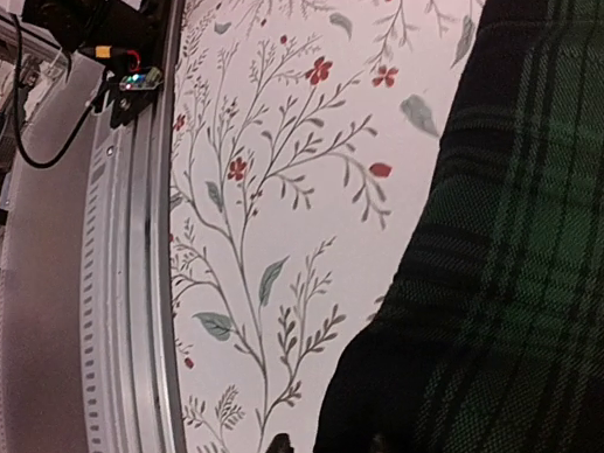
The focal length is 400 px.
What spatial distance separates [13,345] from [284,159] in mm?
504

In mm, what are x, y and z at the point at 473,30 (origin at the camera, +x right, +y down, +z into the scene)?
(84, -99, 169)

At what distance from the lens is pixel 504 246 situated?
0.114m

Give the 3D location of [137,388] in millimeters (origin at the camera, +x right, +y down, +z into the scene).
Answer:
(-117, 112, 248)

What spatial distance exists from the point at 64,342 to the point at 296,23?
0.348 metres

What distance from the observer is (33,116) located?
68.5 centimetres

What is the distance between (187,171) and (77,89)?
1.285 feet

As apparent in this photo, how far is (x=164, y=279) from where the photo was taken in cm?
25.6

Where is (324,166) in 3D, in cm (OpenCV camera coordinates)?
(1.1, -3.0, 20.0)

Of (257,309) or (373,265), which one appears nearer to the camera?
(373,265)

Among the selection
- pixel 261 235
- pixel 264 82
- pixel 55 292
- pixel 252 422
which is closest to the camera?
pixel 252 422

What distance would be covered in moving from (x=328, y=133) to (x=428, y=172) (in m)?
0.061

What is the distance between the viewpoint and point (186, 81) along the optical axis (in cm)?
31.0

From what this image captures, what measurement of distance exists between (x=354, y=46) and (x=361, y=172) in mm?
82

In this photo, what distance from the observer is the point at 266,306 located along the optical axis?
19.9cm

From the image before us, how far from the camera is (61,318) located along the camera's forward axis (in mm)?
348

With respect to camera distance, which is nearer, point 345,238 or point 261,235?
point 345,238

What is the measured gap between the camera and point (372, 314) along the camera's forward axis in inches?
6.50

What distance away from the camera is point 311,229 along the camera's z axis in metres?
0.195

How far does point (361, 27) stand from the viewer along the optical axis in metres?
0.212

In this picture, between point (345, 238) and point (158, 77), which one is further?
point (158, 77)

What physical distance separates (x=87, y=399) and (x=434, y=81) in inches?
13.73

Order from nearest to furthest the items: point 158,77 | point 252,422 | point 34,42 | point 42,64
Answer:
point 252,422, point 158,77, point 34,42, point 42,64
